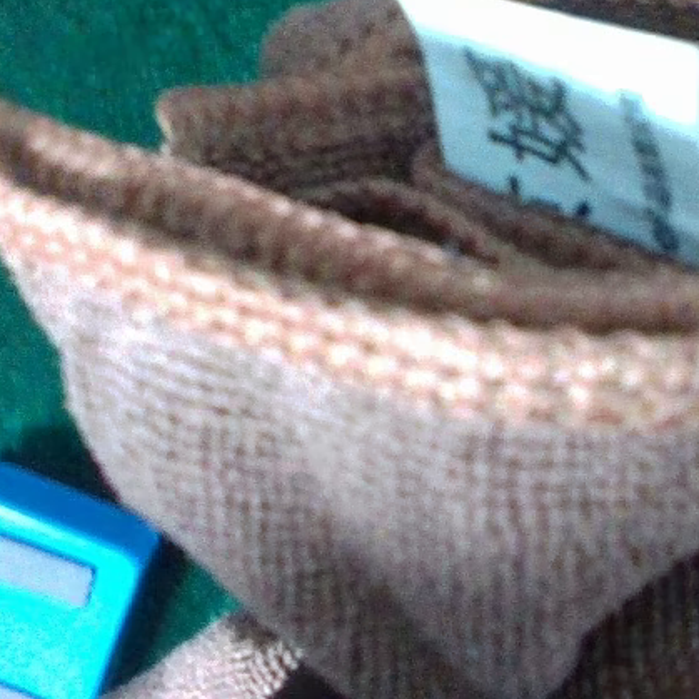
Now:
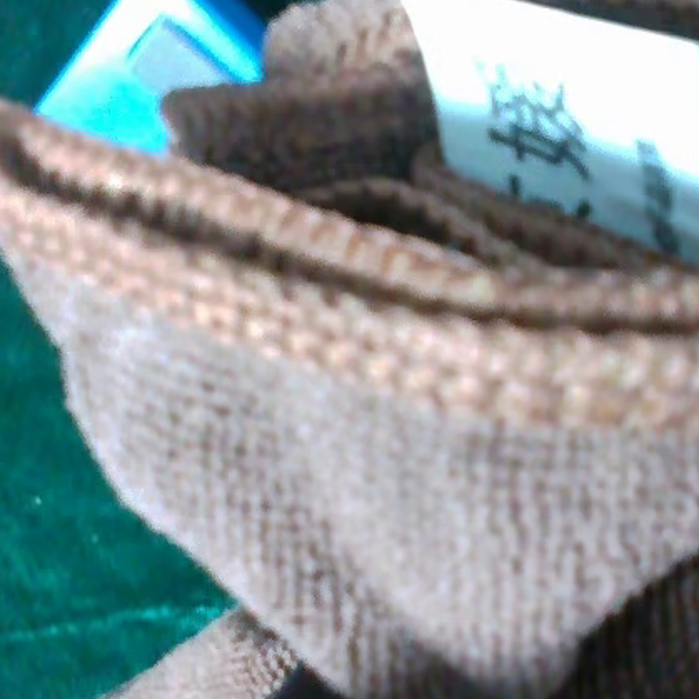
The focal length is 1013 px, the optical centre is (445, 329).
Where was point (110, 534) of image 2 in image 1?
out of view
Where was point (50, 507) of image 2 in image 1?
out of view
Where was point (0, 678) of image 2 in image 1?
out of view
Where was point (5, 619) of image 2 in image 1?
out of view
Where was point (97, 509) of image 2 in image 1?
out of view
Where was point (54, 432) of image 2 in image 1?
out of view
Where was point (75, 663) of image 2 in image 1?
out of view
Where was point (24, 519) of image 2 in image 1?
out of view
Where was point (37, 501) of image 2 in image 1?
out of view
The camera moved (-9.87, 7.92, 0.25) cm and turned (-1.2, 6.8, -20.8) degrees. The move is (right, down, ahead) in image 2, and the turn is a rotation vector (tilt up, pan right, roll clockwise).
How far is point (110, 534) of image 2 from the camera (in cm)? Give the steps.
Same point in image 1: out of view, so can't triangulate
Depth by eye ≈ 40.5 cm
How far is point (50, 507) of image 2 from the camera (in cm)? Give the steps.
Same point in image 1: out of view, so can't triangulate
Depth by eye ≈ 40.7 cm
